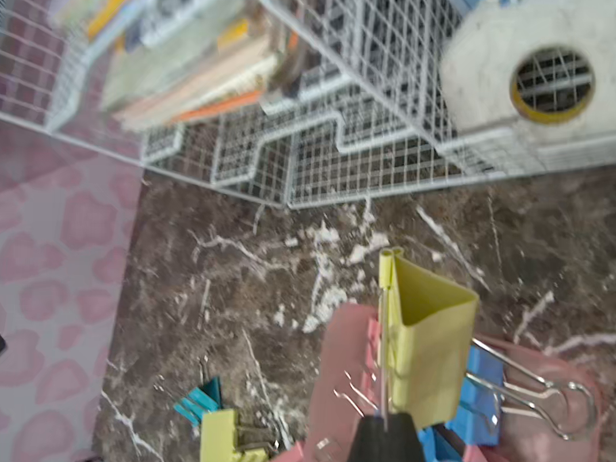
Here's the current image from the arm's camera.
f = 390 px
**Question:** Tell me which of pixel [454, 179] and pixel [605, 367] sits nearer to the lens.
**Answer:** pixel [605, 367]

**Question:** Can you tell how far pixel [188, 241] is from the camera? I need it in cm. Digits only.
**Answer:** 57.6

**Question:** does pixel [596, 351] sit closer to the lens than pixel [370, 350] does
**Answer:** yes

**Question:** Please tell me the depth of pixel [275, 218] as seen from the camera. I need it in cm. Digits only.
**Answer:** 43.9

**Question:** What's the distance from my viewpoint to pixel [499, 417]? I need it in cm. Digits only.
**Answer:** 21.9

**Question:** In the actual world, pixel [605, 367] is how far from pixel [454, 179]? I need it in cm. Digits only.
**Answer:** 14.8

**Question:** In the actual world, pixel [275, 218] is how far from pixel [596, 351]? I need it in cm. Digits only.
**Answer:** 32.2

